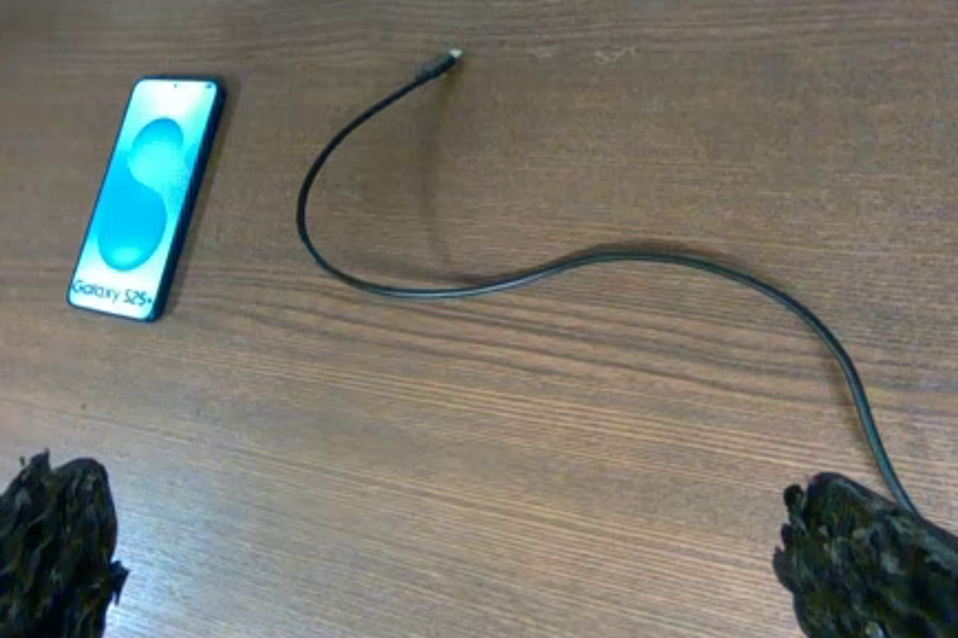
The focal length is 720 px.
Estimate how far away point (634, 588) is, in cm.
31.2
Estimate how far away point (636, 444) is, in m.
0.327
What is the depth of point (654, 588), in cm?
30.9
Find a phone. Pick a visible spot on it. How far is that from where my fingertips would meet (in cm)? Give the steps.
Where the fingertips would meet: pixel (459, 503), depth ≈ 9.5 cm
Phone: pixel (142, 217), depth ≈ 45.1 cm
Ahead = object depth − fingertip depth = 45.1 − 9.5 = 35.6 cm
Right of the fingertips ≈ -20.1 cm
Down from the fingertips ≈ -4.9 cm
Straight-line distance = √(ahead² + right² + down²) = √(35.6² + (-20.1)² + (-4.9)²) = 41.2 cm
